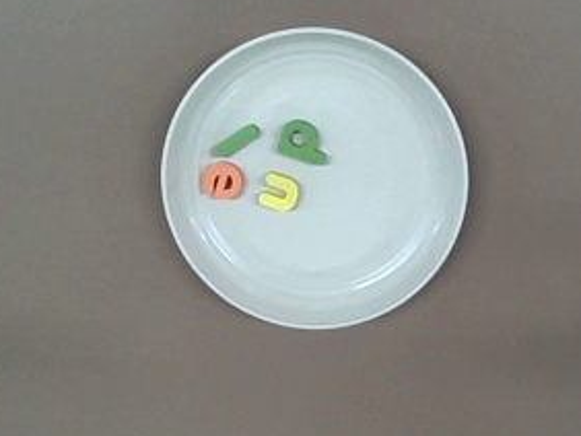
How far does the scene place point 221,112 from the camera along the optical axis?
52.7cm

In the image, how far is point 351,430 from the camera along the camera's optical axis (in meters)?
0.582

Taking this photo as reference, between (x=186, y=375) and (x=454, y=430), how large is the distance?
20.1 centimetres

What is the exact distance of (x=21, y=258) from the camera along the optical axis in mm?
571

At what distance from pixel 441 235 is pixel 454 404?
13.4 centimetres

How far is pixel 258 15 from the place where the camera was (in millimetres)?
517

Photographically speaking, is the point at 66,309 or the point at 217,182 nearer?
the point at 217,182

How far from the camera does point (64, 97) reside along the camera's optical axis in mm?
541

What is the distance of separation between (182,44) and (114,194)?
0.366ft

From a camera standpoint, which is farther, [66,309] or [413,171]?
[66,309]

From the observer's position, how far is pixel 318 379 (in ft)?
1.884

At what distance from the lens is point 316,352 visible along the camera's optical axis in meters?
0.569

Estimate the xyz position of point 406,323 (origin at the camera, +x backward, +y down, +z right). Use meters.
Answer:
(-0.558, 0.075, 0.083)

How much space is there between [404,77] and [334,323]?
17.1cm

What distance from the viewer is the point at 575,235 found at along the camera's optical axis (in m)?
0.533

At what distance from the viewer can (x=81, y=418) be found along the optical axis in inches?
23.51

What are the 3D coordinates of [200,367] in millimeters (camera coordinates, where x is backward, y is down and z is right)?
(-580, 109, -64)

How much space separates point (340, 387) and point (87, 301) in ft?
0.626

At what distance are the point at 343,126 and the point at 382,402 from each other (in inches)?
7.99

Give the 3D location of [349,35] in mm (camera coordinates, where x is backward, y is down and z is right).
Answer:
(-493, -111, 37)
